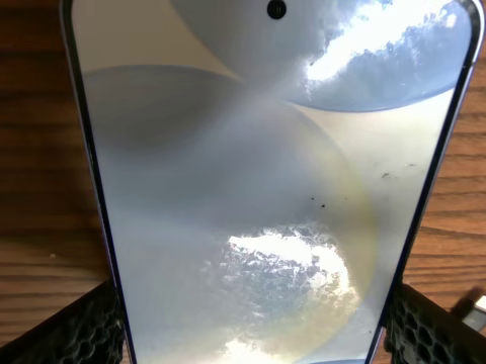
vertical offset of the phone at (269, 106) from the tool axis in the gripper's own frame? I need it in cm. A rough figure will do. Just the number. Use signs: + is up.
6

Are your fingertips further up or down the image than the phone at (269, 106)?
down

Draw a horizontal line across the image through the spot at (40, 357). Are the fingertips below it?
no

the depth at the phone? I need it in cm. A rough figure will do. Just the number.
6

